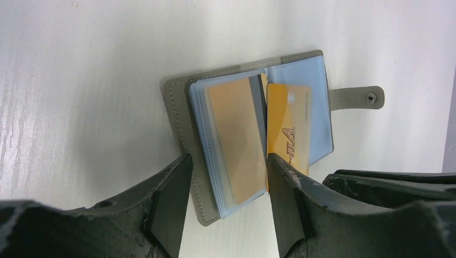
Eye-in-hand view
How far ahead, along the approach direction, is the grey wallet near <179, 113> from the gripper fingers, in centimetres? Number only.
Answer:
2.5
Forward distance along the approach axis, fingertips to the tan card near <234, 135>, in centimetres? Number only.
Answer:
2.1
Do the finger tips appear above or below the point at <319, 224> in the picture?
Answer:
above
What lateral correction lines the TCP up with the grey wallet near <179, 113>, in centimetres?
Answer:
left 3.2
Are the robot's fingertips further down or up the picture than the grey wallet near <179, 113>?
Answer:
down
